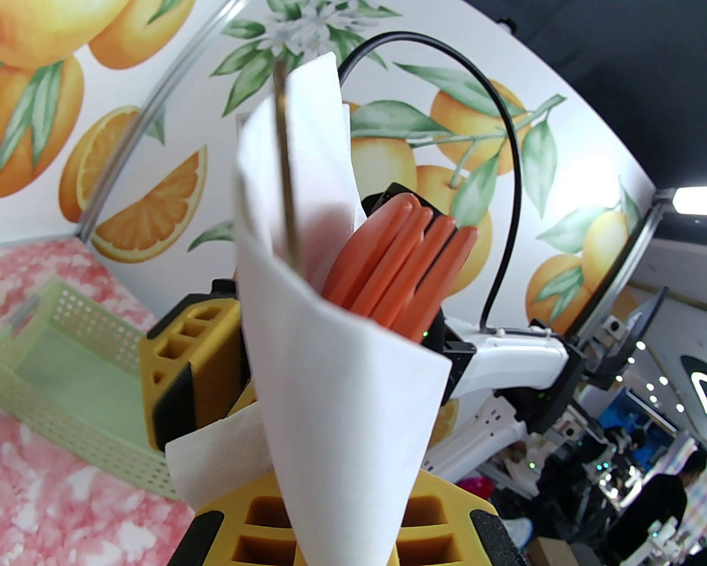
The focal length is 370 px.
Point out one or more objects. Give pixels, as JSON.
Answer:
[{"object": "napkin", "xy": [342, 376]}]

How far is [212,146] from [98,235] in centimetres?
35.4

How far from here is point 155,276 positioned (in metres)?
0.723

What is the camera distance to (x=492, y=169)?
648 mm

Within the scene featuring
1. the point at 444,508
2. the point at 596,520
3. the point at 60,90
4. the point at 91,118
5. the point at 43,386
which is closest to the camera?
the point at 444,508

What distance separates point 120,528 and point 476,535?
1.328ft

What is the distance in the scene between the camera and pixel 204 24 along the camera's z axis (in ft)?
1.934

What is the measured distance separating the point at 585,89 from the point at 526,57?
3.125 meters

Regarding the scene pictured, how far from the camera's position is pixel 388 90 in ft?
2.083

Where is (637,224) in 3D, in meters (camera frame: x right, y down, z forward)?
(0.674, -0.137, 0.636)

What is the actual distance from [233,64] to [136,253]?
0.453 meters

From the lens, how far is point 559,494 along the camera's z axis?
8.746 feet

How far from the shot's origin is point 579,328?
0.665 m

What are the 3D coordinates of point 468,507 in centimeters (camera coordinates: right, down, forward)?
(2.5, 4.5, 6.1)

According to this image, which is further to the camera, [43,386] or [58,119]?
[58,119]

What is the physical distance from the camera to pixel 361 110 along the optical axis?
0.645 m

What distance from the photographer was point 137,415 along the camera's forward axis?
43.6cm

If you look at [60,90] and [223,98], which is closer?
[60,90]
